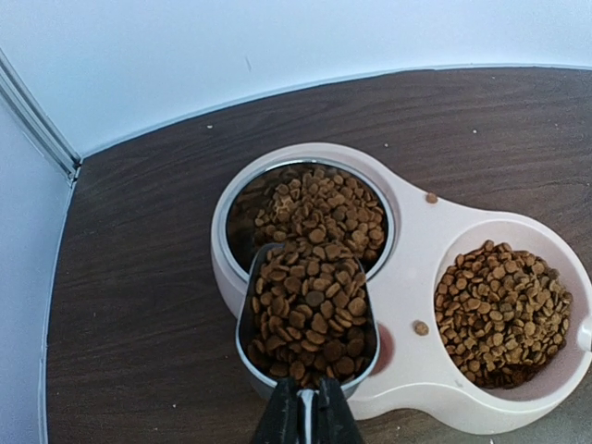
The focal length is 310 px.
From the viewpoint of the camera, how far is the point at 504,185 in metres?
0.263

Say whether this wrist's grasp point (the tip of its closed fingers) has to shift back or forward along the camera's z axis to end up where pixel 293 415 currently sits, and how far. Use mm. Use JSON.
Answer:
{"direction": "back", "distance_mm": 21}

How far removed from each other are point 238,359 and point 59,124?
413 millimetres

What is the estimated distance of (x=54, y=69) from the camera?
273 mm

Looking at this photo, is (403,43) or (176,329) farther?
(403,43)

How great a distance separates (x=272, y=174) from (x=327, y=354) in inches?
6.20

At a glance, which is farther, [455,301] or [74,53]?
[74,53]

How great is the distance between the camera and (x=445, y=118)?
31.8cm

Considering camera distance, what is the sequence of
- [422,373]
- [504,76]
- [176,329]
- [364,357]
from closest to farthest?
[364,357] < [422,373] < [176,329] < [504,76]

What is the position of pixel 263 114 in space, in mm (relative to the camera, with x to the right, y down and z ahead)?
(-49, -140, 351)

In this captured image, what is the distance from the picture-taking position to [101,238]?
11.21 inches

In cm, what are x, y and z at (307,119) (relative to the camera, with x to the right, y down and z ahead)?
(0.4, -12.6, 33.7)

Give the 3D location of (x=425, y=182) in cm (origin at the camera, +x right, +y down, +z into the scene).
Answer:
(11.3, -4.6, 27.4)

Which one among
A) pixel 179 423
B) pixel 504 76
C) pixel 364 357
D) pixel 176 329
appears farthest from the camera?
pixel 504 76

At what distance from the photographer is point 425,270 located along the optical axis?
6.95 inches

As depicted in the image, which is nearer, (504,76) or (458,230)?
(458,230)

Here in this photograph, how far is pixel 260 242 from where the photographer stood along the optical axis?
0.203 meters

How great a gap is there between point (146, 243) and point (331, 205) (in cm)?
18.3

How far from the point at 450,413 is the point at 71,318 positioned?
33.1 cm

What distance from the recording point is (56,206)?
1.070ft

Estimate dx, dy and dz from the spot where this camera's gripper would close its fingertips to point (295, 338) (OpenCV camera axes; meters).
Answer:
(-0.004, -0.013, 0.021)

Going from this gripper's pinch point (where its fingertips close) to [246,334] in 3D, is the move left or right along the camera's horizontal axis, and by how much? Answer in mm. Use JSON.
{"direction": "left", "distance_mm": 24}

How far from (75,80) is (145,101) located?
106mm

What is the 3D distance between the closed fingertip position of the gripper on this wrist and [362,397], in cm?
6.9

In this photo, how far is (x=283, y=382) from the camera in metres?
0.087

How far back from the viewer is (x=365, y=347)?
113 mm

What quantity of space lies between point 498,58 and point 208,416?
600 millimetres
